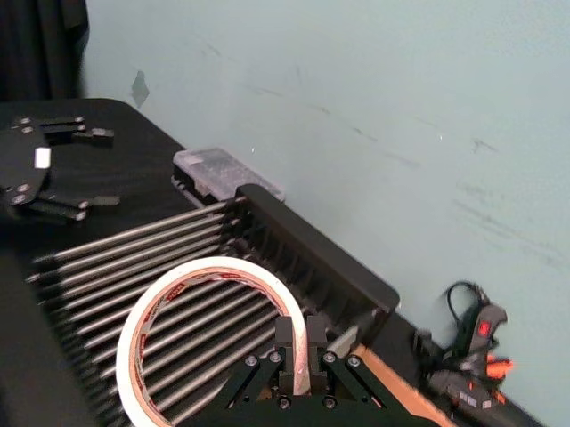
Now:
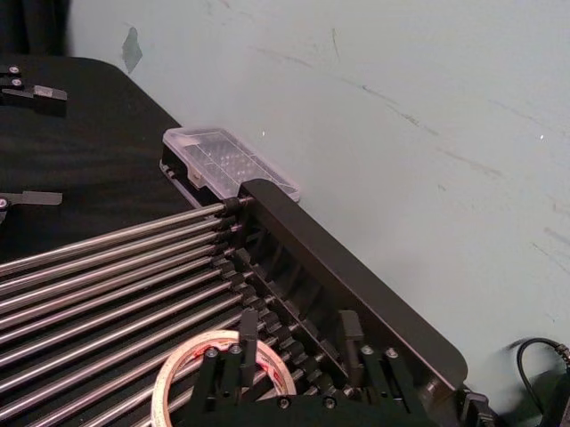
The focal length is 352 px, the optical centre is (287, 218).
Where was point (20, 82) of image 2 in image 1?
[84, 127]
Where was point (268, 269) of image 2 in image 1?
[262, 250]
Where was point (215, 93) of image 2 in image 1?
[212, 120]
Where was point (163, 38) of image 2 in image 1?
[167, 78]
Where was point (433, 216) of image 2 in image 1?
[381, 201]
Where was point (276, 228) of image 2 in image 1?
[264, 217]
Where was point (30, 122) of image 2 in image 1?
[67, 154]
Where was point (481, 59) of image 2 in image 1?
[397, 86]
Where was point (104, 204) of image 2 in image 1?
[132, 212]
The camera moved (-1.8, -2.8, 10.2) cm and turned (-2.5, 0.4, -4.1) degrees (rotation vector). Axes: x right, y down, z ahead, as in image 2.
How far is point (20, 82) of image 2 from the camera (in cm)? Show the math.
Match in image 1: (84, 127)
Lens distortion: small
Without the rotation = (84, 127) rotated by (2.5, -0.4, 4.1) degrees = (86, 95)
Disparity in x = 86 - 20 = 66 px
Pixels from centre = 86 - 287 = -201 px
Depth = (focal length * move right - pixels from centre * move ahead) / disparity = (352 * (-1.8) - (-201) * 10.2) / 66 = (-633.6 - (-2050.2)) / 66 = 1416.6 / 66 = 21.5 cm
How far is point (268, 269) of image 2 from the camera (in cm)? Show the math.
Match in image 1: (262, 250)
Lens distortion: small
Without the rotation = (262, 250) rotated by (2.5, -0.4, 4.1) degrees = (258, 233)
Disparity in y = 233 - 269 = -36 px
Pixels from centre = 233 - 218 = 15 px
Depth = (focal length * move down - pixels from centre * move ahead) / disparity = (352 * (-2.8) - 15 * 10.2) / (-36) = (-985.6 - 153) / (-36) = -1138.6 / (-36) = 31.6 cm
